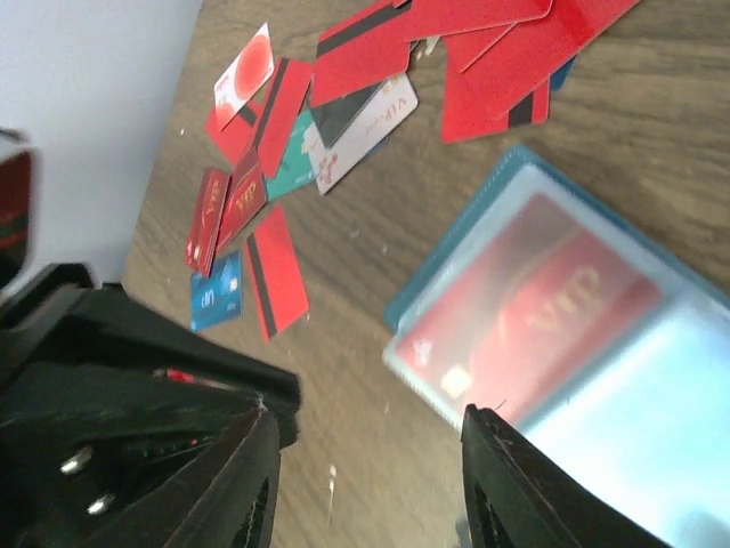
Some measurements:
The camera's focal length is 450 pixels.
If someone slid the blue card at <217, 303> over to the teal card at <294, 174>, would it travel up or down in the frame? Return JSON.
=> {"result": "up"}
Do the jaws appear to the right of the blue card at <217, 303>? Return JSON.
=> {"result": true}
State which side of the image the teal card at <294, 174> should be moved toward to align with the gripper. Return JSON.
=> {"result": "right"}
